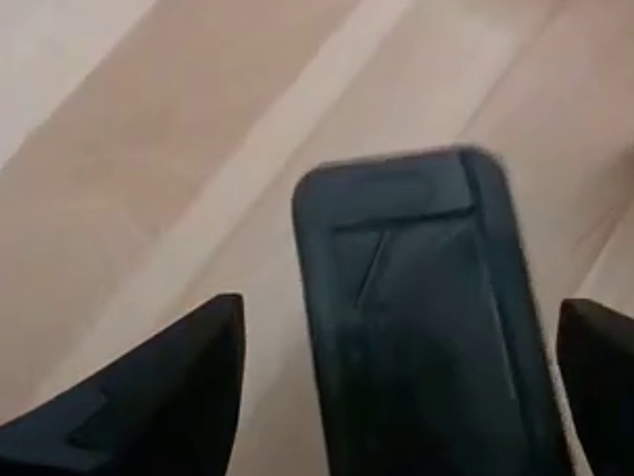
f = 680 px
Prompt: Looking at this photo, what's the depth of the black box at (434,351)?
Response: 9 centimetres.

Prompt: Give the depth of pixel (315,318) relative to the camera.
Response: 9 centimetres.

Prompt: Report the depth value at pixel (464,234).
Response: 9 centimetres.

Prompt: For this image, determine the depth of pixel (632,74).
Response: 19 centimetres.

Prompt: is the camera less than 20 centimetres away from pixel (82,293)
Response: Yes.

